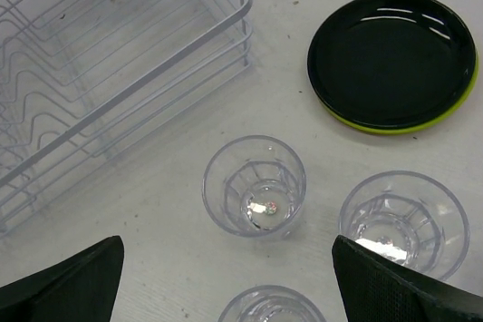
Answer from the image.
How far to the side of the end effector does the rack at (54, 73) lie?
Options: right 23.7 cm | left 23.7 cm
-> left 23.7 cm
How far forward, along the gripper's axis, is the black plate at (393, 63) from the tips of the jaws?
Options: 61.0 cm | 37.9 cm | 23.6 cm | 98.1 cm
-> 23.6 cm
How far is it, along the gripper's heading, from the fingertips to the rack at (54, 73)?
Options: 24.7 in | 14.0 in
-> 14.0 in
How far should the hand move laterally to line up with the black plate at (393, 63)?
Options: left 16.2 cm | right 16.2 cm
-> right 16.2 cm
